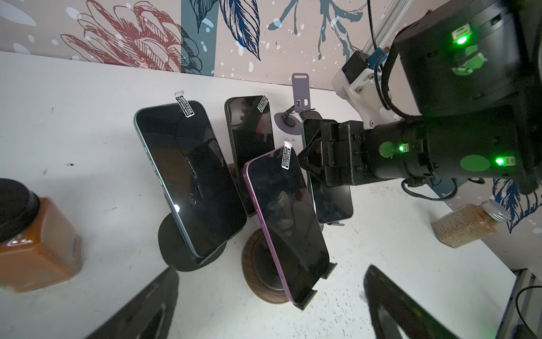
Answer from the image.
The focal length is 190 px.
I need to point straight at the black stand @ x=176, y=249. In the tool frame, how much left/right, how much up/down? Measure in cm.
left 11.4; down 10.4
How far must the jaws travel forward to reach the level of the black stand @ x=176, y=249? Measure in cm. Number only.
10.6
